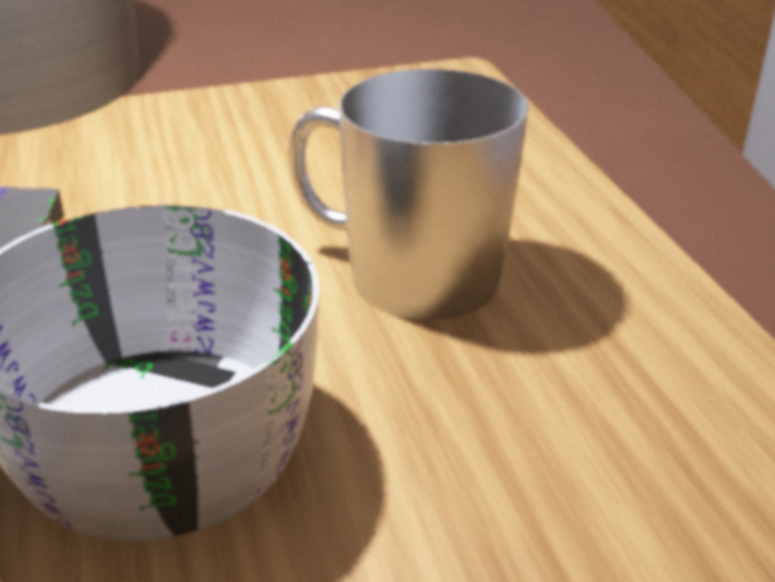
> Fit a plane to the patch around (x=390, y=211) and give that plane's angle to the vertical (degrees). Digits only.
3
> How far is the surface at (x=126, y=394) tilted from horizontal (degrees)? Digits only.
0
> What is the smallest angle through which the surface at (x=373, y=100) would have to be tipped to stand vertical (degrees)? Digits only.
1
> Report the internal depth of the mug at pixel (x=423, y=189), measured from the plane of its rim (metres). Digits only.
0.096
